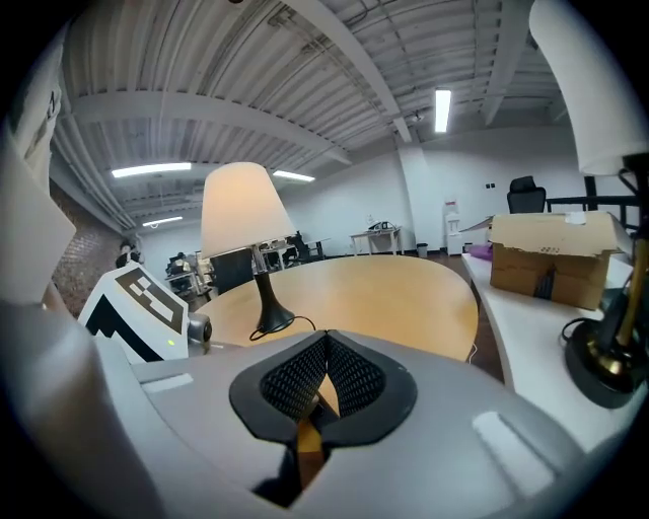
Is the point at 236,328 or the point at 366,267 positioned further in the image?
the point at 366,267

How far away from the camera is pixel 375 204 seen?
12.532ft

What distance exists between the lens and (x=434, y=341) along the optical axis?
7.82 inches

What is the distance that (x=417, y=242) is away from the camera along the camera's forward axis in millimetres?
3341

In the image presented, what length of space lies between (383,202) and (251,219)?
4023 millimetres

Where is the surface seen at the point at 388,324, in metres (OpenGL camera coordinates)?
(0.124, -0.140, -0.274)

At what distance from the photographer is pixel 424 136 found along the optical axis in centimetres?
260.8

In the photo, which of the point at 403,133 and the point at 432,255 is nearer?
the point at 403,133

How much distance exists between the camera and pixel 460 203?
2635 mm

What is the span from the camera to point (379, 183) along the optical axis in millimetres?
3615

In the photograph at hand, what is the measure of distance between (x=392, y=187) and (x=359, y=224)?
1.35 m

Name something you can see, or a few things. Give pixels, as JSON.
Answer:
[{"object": "ribbed ceiling", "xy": [202, 61]}]

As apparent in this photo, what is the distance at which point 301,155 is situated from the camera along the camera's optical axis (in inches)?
139.28

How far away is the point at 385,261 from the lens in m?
0.75

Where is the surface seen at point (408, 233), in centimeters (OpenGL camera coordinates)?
(207.3, 53.4, -358.2)

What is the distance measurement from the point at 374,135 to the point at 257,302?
13.680 ft

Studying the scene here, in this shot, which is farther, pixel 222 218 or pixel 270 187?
pixel 270 187

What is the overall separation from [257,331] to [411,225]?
400.6cm
